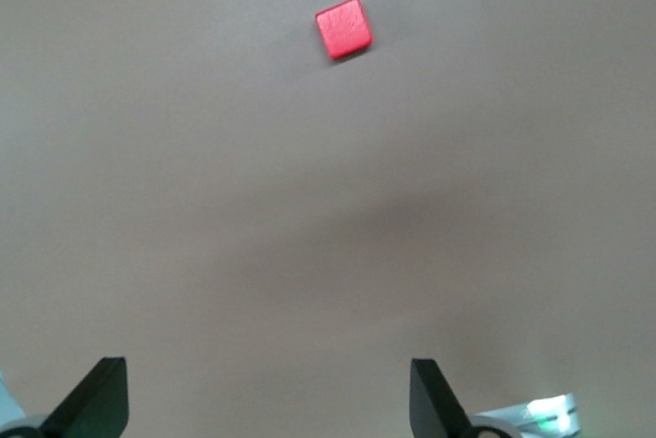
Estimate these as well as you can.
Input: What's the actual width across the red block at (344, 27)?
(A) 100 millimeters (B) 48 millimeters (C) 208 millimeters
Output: (B) 48 millimeters
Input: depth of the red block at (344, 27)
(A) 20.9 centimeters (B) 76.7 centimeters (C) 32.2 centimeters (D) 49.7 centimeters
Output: (D) 49.7 centimeters
